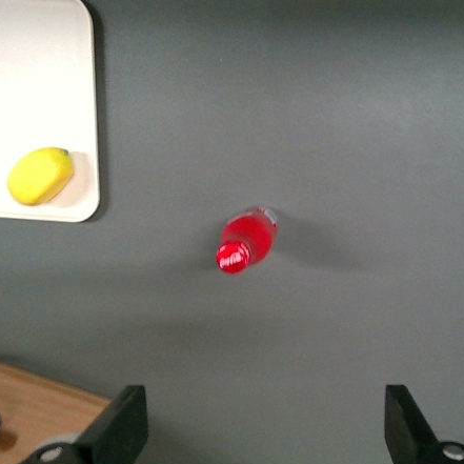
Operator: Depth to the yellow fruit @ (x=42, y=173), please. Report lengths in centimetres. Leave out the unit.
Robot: 46.6
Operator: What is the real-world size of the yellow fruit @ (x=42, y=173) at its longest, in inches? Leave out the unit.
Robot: 3.2
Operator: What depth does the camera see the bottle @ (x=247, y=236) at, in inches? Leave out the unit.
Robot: 14.5
